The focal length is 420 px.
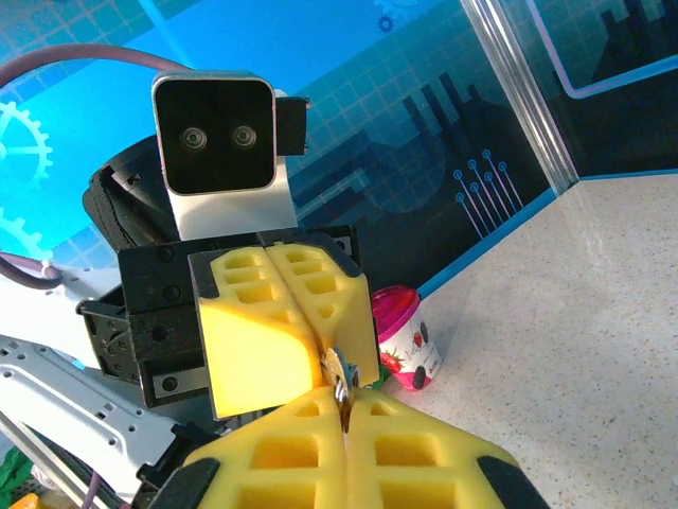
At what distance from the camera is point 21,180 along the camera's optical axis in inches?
24.18

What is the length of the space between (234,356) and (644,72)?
741mm

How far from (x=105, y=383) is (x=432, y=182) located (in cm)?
61.2

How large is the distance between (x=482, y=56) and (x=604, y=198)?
341mm

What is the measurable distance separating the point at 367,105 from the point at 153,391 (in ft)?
2.167

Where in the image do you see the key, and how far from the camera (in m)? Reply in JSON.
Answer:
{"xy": [341, 398], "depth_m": 0.084}

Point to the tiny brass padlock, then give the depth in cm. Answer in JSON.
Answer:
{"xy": [339, 367], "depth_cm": 8.9}

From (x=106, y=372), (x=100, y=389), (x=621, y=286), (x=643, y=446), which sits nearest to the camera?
(x=106, y=372)

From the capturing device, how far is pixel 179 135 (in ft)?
0.495

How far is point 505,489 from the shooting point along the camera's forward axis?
5.6 centimetres

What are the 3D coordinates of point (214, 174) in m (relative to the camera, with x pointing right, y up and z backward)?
(-0.049, 0.033, -0.162)

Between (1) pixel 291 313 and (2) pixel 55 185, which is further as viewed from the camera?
(2) pixel 55 185

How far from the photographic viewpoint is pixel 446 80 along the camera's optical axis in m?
0.758

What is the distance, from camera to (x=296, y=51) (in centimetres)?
68.7

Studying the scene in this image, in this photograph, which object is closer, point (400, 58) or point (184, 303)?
point (184, 303)

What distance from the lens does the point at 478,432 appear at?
40.2 centimetres

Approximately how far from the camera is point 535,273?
58.8 cm

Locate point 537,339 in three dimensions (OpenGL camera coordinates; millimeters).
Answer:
(223, -92, -466)

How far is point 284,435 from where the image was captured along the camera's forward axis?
72 mm
